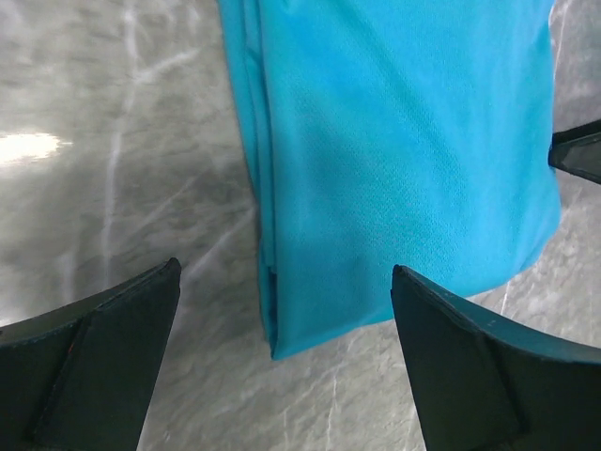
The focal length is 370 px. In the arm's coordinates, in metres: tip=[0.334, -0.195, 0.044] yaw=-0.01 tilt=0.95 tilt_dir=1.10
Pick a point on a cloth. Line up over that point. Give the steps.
Cloth: pixel (395, 117)
Spot straight below the gripper: (268, 266)
Gap right in the picture: about 0.062 m
Gap up in the picture: about 0.071 m
Picture right, in the arm's axes = (cos(yaw), sin(yaw)) = (cos(-0.01), sin(-0.01)) = (1.000, -0.010)
Picture up, in the arm's axes = (-sin(yaw), cos(yaw)) = (0.010, 1.000)
Move = gap right * picture right + gap up * picture up = 0.062 * (1.000, -0.010) + 0.071 * (0.010, 1.000) = (0.063, 0.070) m
Target = tip + move = (0.334, -0.195) + (0.063, 0.070) = (0.397, -0.125) m
Length of the move = sqrt(0.063^2 + 0.070^2) = 0.094 m
Already lined up (within 0.02 m)? 0.094 >= 0.02, so no
